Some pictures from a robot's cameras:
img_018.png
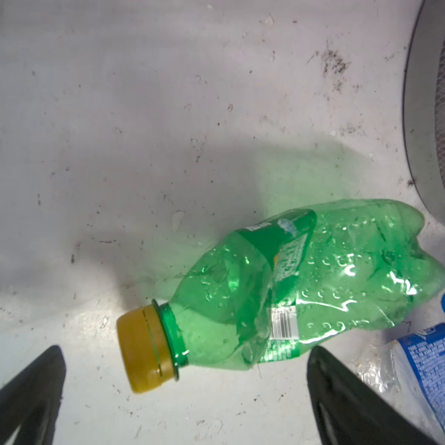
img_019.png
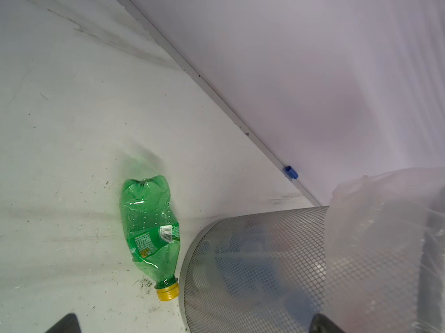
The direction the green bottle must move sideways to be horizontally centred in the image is right.
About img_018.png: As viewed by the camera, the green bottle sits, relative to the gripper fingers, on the right.
